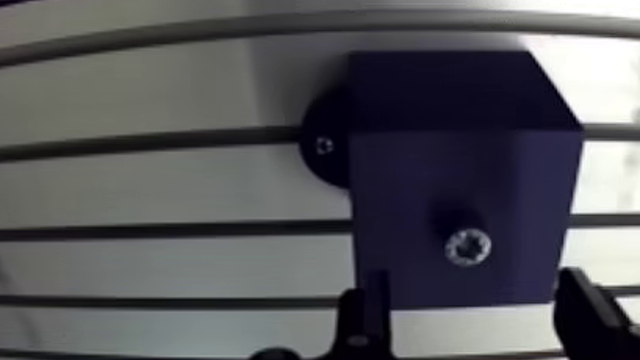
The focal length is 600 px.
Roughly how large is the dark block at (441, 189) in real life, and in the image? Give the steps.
Physical span ~ 9.7 cm
Edge pixels: (439, 52), (444, 307)
Apparent span = sqrt((444 - 439)**2 + (307 - 52)**2) = 255 px
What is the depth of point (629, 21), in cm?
22.6
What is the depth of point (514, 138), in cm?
18.0
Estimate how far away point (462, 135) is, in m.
0.18
